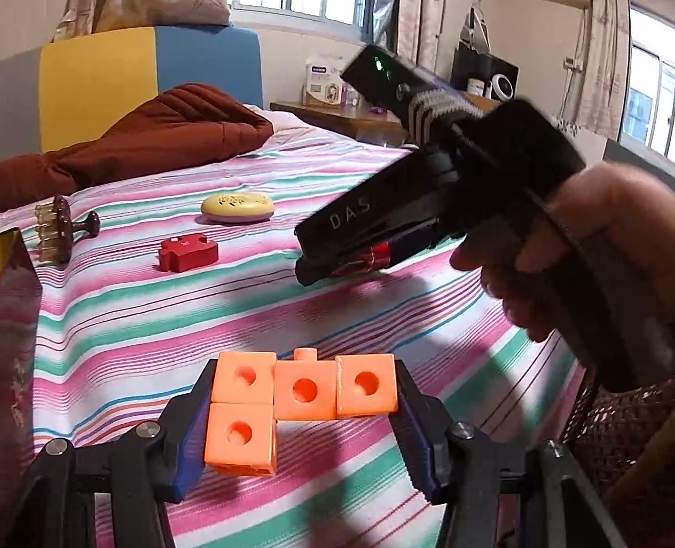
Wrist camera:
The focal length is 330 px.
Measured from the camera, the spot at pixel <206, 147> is 17.9 inches away.
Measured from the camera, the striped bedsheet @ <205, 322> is 7.5 inches away.
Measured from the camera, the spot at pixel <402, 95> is 5.1 inches away.
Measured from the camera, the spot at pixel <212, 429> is 3.4 inches away.
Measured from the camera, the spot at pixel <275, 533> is 3.7 inches away.
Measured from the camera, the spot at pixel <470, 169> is 4.5 inches away.
